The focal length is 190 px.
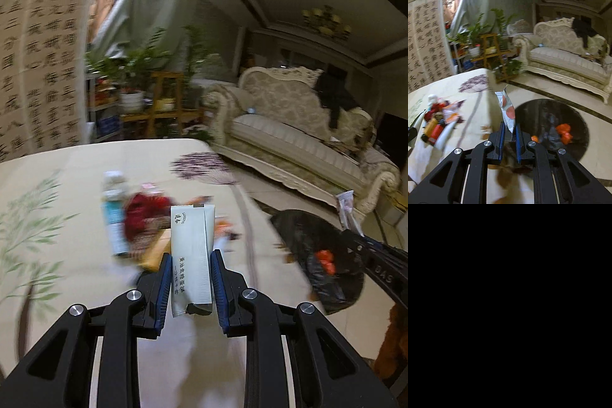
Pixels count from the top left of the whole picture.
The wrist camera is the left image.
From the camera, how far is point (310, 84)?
1542mm

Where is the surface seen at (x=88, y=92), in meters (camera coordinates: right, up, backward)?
(-0.736, 0.742, -0.937)

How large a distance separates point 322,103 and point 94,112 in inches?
80.85

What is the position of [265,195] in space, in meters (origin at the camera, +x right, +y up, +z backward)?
(0.492, 0.071, -1.480)

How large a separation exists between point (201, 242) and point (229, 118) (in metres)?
1.562

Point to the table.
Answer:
(32, 314)

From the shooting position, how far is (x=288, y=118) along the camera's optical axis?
1.732 m

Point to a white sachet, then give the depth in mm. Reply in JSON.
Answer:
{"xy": [192, 245], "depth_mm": 122}

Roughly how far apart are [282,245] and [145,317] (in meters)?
0.208

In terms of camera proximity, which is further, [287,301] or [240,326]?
[287,301]

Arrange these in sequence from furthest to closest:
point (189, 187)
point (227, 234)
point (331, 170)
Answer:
point (331, 170) > point (189, 187) > point (227, 234)

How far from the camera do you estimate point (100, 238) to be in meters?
0.194

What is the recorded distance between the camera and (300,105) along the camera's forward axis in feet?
5.373

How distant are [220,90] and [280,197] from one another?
39.72 inches

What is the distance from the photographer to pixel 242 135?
4.835 feet

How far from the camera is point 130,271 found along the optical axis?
17.2 cm

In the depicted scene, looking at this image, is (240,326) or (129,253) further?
(129,253)

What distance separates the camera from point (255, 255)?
0.699 feet

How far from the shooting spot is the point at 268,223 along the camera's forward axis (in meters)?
0.259
